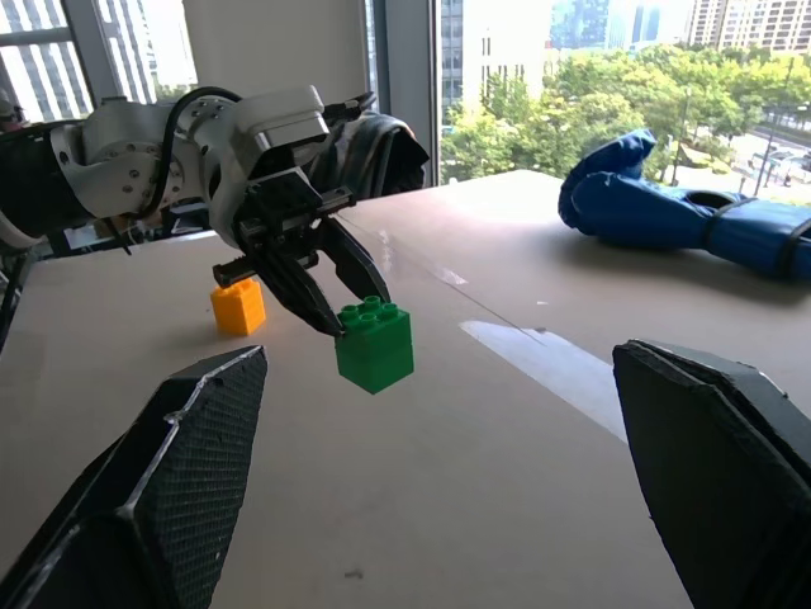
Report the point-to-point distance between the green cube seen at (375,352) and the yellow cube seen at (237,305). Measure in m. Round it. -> 0.20 meters
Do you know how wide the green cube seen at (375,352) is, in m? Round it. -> 0.04 meters
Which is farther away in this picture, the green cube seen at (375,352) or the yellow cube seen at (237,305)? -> The yellow cube
